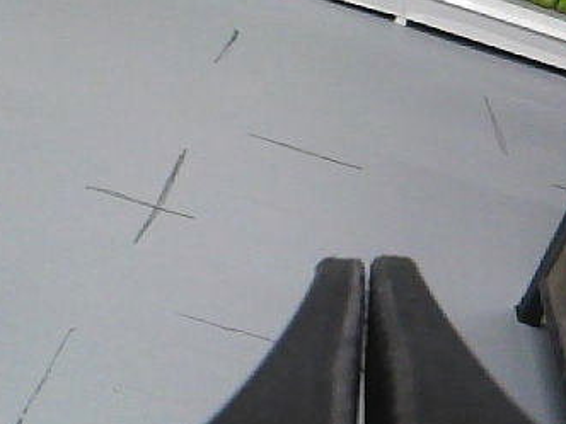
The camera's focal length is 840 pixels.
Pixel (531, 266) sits 1.97m from the camera.
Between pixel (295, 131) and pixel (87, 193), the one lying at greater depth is pixel (295, 131).
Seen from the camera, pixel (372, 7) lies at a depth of 3.14m.
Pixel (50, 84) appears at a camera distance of 2.08m.
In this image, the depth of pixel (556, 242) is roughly 1.70m.
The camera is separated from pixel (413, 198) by 2.09m.
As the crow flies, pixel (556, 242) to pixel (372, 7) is 1.69m.
